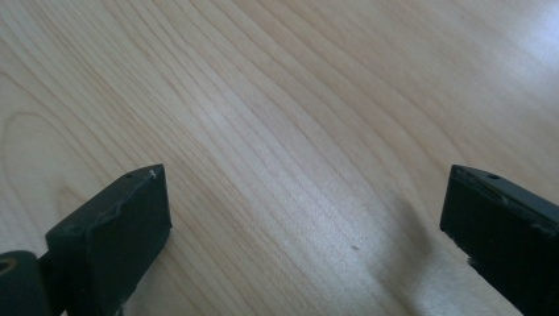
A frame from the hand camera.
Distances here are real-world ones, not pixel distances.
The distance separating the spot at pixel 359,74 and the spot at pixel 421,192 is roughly 61 millimeters.
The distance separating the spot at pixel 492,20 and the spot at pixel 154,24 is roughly 180 millimeters.
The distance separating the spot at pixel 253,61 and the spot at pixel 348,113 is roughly 51 millimeters.
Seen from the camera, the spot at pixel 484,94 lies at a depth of 134 millimeters.
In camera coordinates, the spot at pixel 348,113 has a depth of 125 millimeters.
